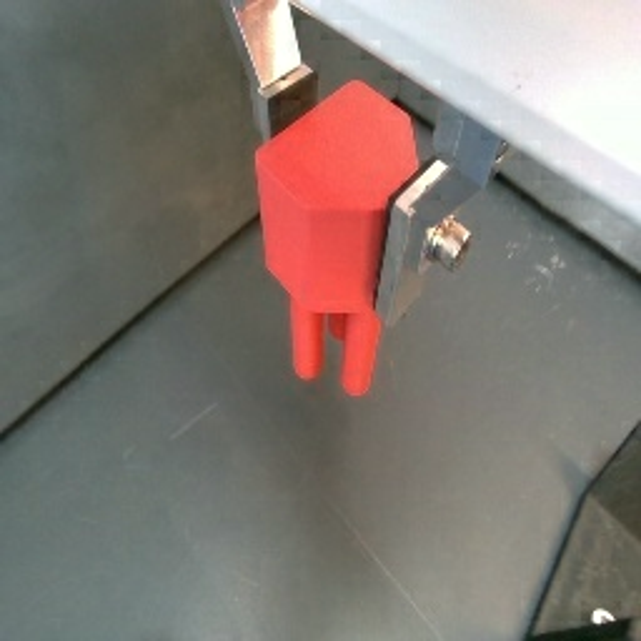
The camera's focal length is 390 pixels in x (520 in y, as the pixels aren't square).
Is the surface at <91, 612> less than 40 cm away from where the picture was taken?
Yes.

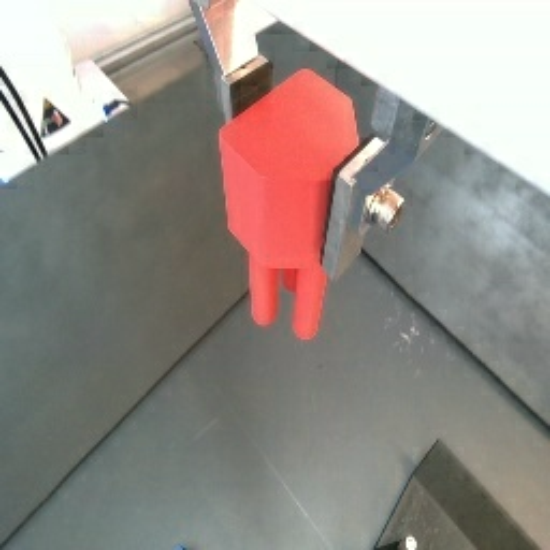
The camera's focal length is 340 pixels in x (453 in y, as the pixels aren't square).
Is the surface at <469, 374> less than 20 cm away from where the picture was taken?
No.

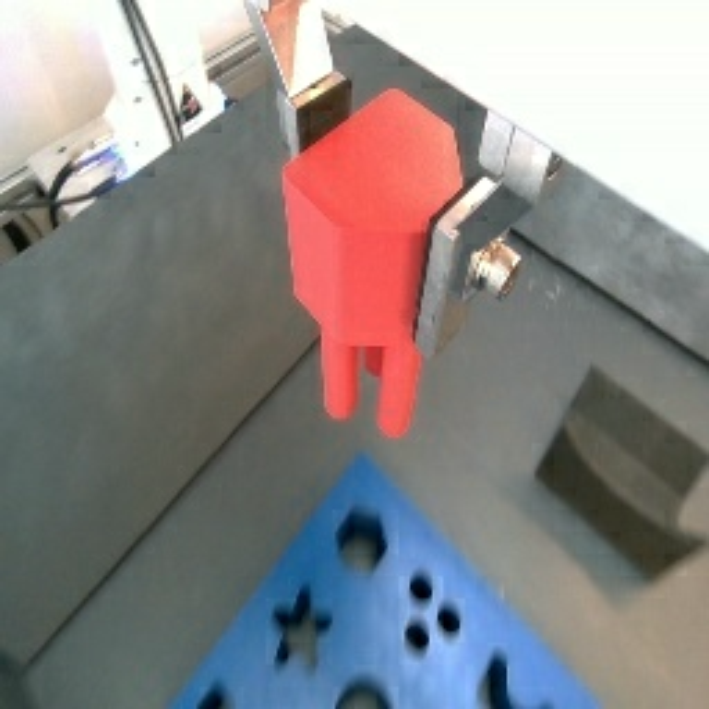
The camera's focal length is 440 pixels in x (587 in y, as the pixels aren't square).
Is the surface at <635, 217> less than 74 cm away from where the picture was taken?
Yes.

